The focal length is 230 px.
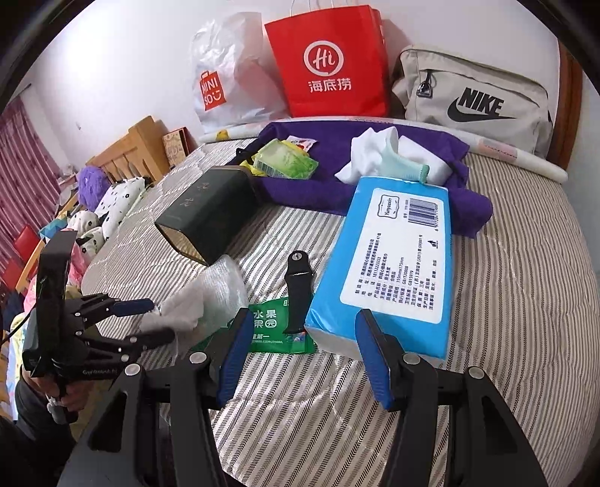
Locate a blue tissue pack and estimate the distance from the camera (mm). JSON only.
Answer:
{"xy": [394, 270], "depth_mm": 141}

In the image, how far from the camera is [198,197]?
0.804ft

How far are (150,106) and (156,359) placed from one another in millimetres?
1065

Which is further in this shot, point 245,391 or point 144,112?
point 144,112

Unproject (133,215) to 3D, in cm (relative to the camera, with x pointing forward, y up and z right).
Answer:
(41.4, 8.8, -38.8)

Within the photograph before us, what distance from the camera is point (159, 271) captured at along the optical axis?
0.28 m

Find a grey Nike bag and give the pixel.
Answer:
[476, 97]

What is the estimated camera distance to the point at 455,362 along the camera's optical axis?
0.14 m

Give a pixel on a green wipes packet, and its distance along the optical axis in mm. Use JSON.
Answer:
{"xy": [278, 326], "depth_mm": 195}

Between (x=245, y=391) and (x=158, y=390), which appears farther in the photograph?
(x=245, y=391)

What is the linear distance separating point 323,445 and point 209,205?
0.834 ft

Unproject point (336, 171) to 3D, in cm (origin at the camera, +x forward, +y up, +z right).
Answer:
(31.5, 11.9, 4.6)

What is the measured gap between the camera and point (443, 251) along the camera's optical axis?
0.463ft

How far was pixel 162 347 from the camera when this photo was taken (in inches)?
7.98

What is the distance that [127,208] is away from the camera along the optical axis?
0.96 m

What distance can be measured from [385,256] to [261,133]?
0.41 m

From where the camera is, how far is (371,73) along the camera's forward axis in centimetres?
33.8

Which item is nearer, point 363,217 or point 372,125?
point 363,217

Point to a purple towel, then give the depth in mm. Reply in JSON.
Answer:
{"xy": [330, 187], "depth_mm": 247}

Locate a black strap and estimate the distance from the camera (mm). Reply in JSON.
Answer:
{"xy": [298, 289], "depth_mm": 213}

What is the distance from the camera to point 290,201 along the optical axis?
28.4cm

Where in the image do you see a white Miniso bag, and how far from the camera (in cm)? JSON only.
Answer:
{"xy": [225, 82], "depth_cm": 39.7}

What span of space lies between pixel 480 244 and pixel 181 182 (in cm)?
54.4
